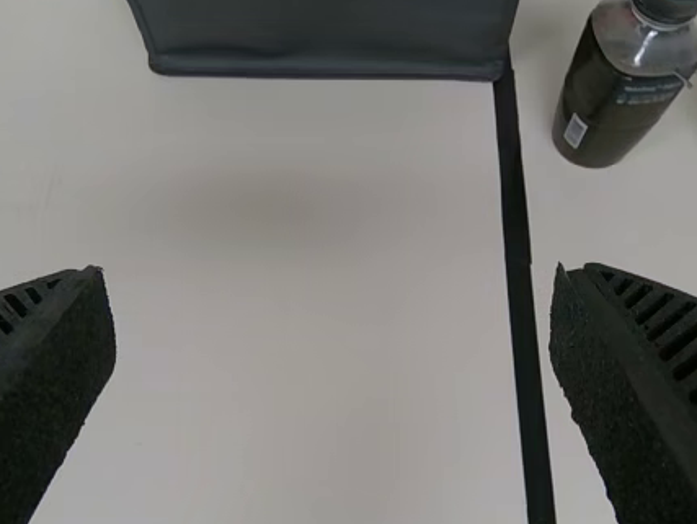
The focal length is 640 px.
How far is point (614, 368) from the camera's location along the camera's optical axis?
86mm

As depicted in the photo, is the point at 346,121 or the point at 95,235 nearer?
the point at 95,235

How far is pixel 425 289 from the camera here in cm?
46.5

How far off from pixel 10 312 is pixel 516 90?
1.639 ft

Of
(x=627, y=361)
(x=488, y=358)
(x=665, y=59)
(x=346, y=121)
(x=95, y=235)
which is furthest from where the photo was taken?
(x=346, y=121)

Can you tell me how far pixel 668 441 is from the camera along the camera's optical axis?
71 millimetres

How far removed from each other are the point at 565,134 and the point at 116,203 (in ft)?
1.144

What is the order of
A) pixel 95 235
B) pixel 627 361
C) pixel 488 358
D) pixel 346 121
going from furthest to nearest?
pixel 346 121 → pixel 95 235 → pixel 488 358 → pixel 627 361

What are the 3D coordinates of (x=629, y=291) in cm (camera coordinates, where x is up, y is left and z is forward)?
(-0.5, -4.4, 9.8)

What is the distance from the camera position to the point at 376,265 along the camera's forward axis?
474 millimetres

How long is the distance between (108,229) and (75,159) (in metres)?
0.073

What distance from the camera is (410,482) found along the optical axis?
0.413m

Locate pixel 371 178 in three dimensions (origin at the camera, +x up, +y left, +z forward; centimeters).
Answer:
(6.5, -1.8, 50.2)

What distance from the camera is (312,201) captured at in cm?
49.6

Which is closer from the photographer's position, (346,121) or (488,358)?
(488,358)

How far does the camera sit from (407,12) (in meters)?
0.477

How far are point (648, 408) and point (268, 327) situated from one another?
15.50 inches

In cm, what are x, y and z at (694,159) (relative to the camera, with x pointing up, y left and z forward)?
(8.3, -27.9, 50.0)

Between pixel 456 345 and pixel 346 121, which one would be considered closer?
pixel 456 345

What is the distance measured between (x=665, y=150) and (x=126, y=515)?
0.476 m

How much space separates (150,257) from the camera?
0.483 meters

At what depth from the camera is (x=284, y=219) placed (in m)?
0.491

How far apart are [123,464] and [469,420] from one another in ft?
0.747
